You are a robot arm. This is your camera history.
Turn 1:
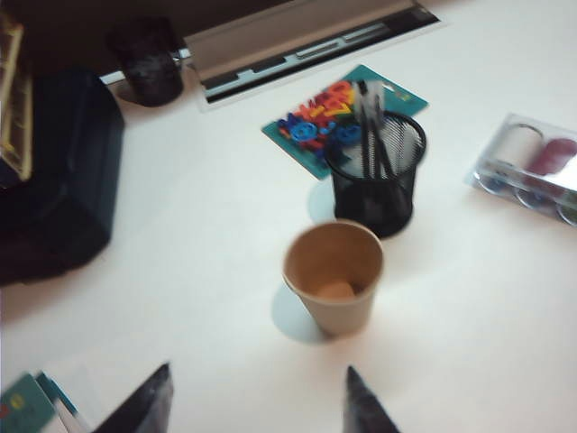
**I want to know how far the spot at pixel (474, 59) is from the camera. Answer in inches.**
Around 21.9 inches.

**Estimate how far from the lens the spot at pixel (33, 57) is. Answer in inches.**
The camera is 23.0 inches from the spot at pixel (33, 57).

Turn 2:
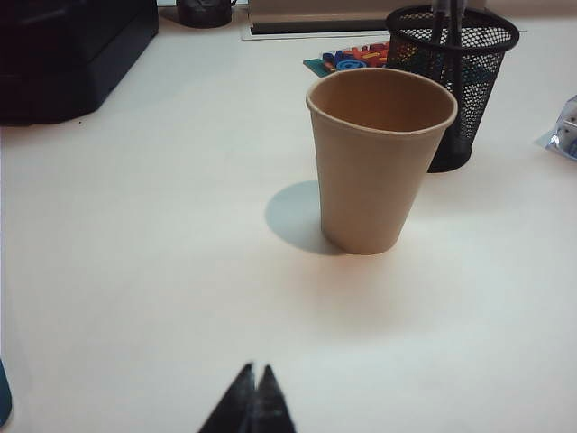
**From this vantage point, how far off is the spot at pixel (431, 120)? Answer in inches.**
Roughly 9.0 inches from the viewpoint.

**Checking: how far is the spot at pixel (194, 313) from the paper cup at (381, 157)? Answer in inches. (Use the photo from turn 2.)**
That's roughly 5.1 inches.

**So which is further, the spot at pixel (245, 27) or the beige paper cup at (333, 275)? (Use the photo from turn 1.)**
Probably the spot at pixel (245, 27).

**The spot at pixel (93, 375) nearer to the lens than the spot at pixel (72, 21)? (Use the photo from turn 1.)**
Yes.

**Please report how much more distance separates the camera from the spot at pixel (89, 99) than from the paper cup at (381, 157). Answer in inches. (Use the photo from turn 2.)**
Roughly 7.0 inches farther from the camera.

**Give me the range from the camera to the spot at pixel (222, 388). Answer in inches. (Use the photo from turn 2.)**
It's roughly 7.6 inches from the lens.

